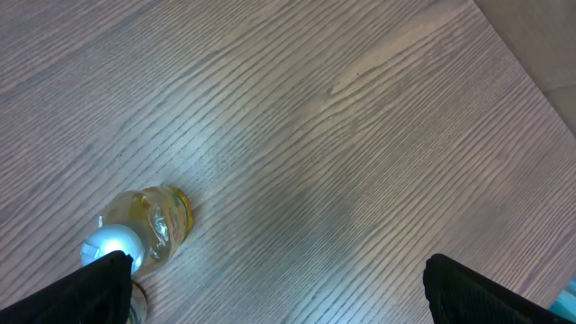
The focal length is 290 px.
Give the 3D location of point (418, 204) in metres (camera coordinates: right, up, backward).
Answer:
(0.168, -0.056, -0.369)

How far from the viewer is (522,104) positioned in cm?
40.8

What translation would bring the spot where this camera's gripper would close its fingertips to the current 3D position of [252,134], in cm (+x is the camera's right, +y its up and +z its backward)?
(-3.8, 6.5, -24.1)

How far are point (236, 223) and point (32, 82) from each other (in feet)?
0.840

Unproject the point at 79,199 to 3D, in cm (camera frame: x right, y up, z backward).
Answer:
(-21.3, -4.0, -29.9)

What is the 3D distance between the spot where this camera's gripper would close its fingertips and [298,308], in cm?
27.5

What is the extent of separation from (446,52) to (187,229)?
0.395m

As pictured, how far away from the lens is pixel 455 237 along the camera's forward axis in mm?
377

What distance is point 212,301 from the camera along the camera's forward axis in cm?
31.8

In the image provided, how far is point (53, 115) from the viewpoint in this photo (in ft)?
0.980

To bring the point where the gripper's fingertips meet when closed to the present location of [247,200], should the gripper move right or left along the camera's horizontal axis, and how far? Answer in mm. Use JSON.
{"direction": "left", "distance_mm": 42}

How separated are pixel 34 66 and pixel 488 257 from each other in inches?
22.88

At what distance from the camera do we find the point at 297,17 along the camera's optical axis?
1.160 feet

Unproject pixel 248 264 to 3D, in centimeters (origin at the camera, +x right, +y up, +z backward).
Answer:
(-4.1, -11.6, -32.7)

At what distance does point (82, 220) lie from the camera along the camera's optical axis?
0.979ft

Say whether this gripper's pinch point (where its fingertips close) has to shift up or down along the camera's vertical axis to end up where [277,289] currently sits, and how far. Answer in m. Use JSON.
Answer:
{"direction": "down", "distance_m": 0.111}

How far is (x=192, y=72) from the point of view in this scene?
0.327m

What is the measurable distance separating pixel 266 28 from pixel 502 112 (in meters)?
0.341

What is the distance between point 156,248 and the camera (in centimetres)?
19.0

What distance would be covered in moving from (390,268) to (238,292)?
7.29 inches

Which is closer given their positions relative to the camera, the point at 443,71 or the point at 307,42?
the point at 307,42

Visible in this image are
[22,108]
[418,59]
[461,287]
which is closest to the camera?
[461,287]

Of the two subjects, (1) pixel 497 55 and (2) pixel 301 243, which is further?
(1) pixel 497 55

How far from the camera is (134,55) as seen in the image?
317mm

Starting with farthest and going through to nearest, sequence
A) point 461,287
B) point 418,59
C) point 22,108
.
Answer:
point 418,59, point 22,108, point 461,287

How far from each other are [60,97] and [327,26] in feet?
1.012
